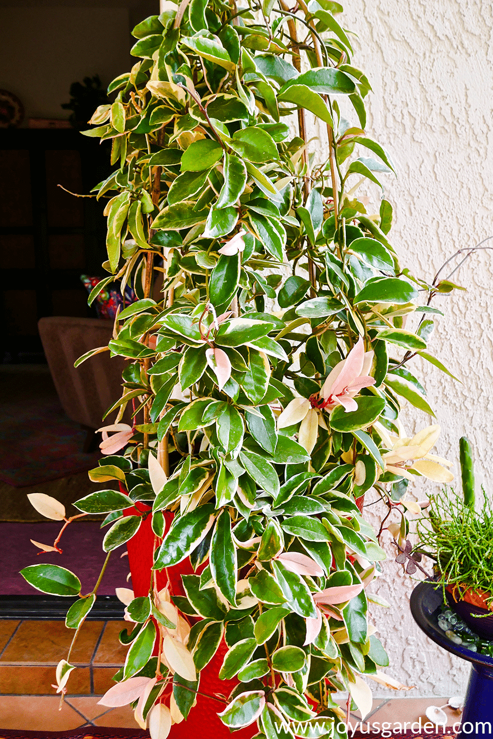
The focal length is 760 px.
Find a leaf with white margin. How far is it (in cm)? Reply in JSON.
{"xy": [124, 692], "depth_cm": 79.7}
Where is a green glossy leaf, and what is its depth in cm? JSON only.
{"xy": [224, 557], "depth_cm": 74.6}
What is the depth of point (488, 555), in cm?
104.7
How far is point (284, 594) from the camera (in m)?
0.734
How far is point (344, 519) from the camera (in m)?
0.805
